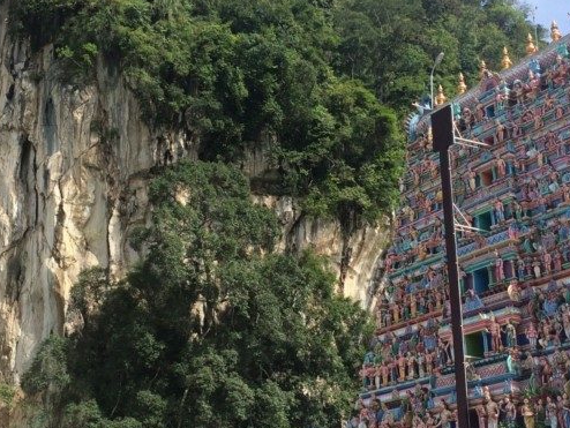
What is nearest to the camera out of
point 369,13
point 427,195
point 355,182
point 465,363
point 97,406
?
point 465,363

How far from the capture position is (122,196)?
29695 mm

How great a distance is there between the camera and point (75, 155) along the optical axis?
96.6 feet

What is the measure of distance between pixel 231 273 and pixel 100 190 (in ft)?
20.6

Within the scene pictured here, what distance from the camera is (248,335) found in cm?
2588

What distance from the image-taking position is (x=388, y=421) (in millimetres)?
18291

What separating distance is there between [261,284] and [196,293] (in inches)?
68.3

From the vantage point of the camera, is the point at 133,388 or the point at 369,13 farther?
the point at 369,13

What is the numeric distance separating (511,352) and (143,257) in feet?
42.9

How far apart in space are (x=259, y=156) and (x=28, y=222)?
25.0 feet

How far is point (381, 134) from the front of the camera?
3208 cm

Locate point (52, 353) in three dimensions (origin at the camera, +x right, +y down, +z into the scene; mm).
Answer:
(-5900, 3529, 24864)

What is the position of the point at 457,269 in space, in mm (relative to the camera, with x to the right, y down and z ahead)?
(3217, 1020, 18436)

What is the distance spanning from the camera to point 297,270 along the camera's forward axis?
27.0 meters

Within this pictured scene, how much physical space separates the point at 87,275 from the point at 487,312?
1268 centimetres

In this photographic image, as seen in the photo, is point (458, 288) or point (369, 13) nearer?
point (458, 288)

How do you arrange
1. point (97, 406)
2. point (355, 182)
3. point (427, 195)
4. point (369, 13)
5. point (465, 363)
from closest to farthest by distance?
point (465, 363) < point (427, 195) < point (97, 406) < point (355, 182) < point (369, 13)

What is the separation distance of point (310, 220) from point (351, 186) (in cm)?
176

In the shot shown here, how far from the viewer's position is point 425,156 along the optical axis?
21282 mm

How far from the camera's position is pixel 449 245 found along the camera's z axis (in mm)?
18776

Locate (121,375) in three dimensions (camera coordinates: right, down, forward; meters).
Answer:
(-4.24, 4.18, 25.55)

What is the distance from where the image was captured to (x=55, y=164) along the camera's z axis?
29133 mm

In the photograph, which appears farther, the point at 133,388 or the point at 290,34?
the point at 290,34
